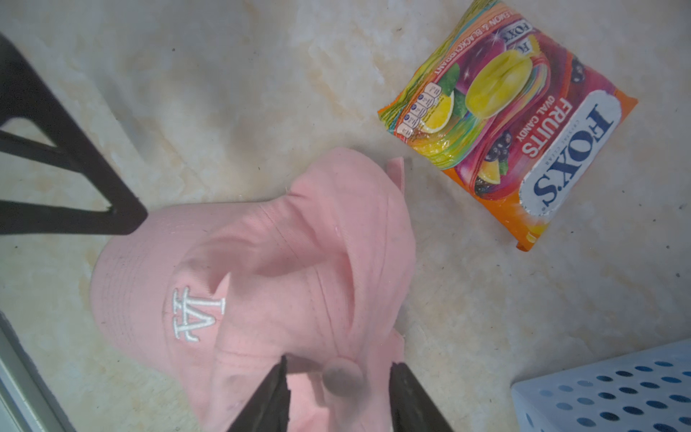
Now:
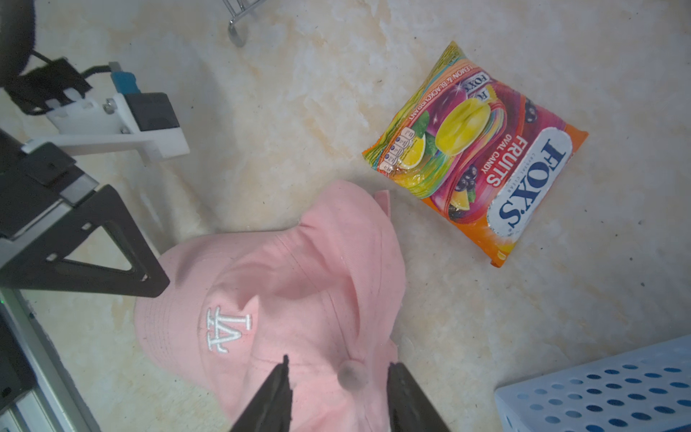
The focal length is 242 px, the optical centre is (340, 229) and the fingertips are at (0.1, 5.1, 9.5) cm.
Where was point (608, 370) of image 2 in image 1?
[638, 367]
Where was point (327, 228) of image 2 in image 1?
[322, 199]
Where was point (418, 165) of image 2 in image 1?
[443, 129]
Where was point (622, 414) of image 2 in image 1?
[663, 418]
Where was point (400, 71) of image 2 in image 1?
[423, 19]
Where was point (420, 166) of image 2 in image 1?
[446, 129]
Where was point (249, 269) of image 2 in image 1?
[226, 244]
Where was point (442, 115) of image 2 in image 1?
[474, 69]
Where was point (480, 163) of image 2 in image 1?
[516, 129]
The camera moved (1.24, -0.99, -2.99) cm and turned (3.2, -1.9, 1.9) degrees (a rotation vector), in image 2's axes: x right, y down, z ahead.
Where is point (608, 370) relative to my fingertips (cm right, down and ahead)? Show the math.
In image 1: (638, 367)
Lens distortion: small
Corrected for the turn = (638, 367) rotated by (-3.2, 1.9, -1.9) degrees = (675, 381)
Disparity in x = 675 - 608 = 67 px
Pixels from centre = 675 - 340 = 335 px
Depth = (focal length * move right - pixels from centre * move ahead) / disparity = (242 * 1.24 - 335 * (-2.99)) / 67 = (300.08 - (-1001.65)) / 67 = 1301.73 / 67 = 19.4 cm
Right of the camera ~ 21.6 cm
Down from the camera ~ 10.5 cm
Offset = (right, down, depth) - fingertips = (21.6, 10.5, 19.4) - (0.1, 5.1, 9.5) = (21.5, 5.4, 9.9) cm
Between the fingers? no
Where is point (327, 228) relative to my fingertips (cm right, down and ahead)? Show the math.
In image 1: (322, 199)
Lens distortion: small, but non-square pixels can throw off triangulation
Depth by eye ~ 18.0 cm
Right of the camera = (x - centre x) * depth / focal length = (327 - 340) * 18.0 / 242 = -1.0 cm
Down from the camera = (y - centre y) * depth / focal length = (228 - 229) * 18.0 / 242 = -0.1 cm
Offset = (right, down, depth) - fingertips = (-1.0, -0.1, 18.0) - (0.1, 5.1, 9.5) = (-1.1, -5.2, 8.5) cm
Between the fingers? no
